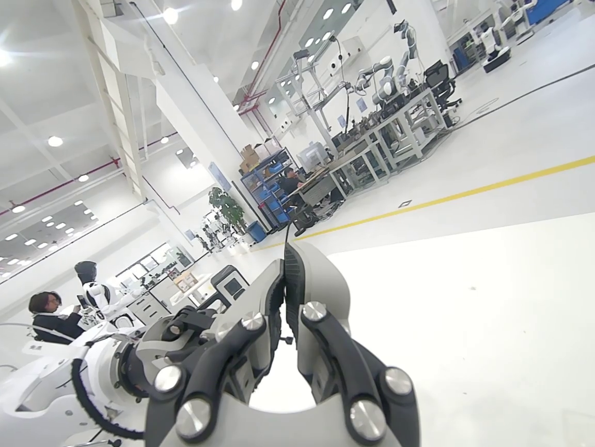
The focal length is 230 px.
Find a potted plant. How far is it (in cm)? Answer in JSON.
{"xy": [226, 205], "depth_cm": 546.3}
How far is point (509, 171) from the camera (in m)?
1.86
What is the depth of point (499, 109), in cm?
310.3
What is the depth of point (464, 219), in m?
1.72
